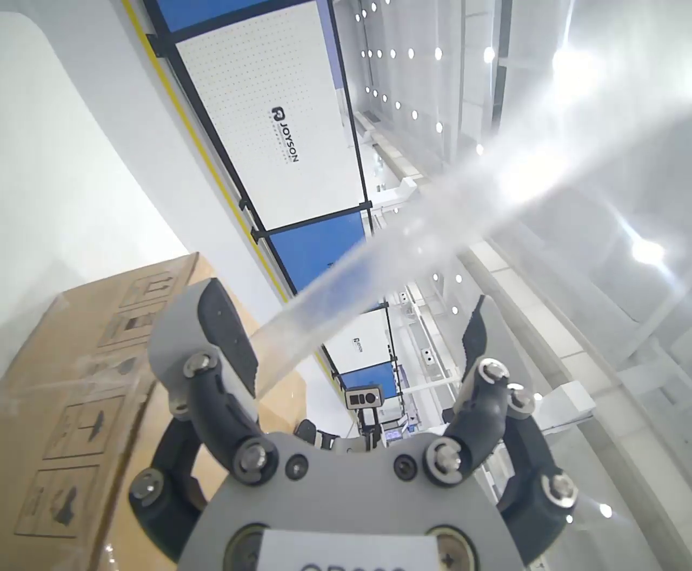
* **point <423, 392> depth estimate:** 631.6 centimeters.
* **measured depth of point <548, 538>:** 5.3 centimeters.
* **depth excess of point <132, 402> over point <161, 366>:** 6.8 centimeters.
* **depth to point <356, 340>:** 358.2 centimeters.
* **far object point <86, 245> vs point <159, 104>:** Point <159, 104>.
* **point <161, 366> / point <86, 245> distance:** 34.1 centimeters.
